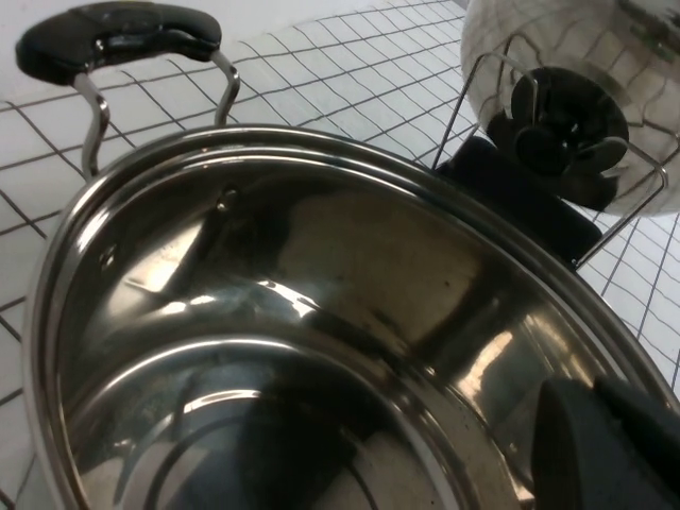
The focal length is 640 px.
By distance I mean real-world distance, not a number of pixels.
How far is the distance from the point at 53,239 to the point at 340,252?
5.96 inches

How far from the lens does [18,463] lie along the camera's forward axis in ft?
0.878

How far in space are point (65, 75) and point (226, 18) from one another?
43.9 centimetres

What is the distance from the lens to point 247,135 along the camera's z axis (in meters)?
0.250

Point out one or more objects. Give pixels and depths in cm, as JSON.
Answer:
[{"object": "lid", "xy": [553, 47], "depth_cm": 41.0}]

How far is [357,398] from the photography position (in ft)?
1.066

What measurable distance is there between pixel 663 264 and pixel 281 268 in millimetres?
566

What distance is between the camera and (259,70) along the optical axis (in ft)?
2.051

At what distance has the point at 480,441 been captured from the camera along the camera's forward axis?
0.303 m

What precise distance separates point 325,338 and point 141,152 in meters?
0.147

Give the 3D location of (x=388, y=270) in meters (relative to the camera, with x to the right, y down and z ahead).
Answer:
(0.025, 0.003, 0.306)

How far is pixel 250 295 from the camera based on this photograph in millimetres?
305

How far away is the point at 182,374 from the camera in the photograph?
29.7 cm

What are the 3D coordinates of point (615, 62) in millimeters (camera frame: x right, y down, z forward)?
(168, -122, 389)

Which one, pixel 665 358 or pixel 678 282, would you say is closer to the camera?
pixel 665 358

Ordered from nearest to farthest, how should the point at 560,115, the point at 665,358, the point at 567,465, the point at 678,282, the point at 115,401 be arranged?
the point at 567,465 < the point at 115,401 < the point at 560,115 < the point at 665,358 < the point at 678,282

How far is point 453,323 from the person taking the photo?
30.5 centimetres
